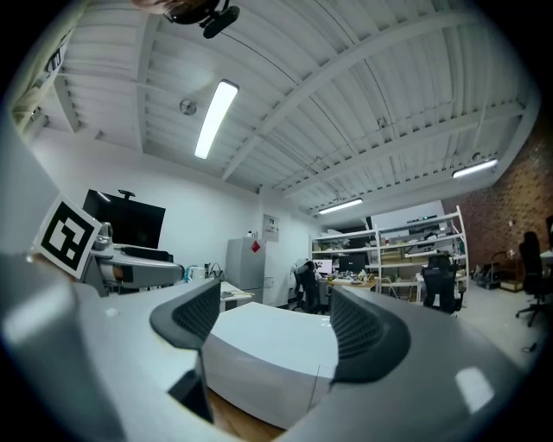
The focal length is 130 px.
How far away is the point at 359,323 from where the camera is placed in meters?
0.060
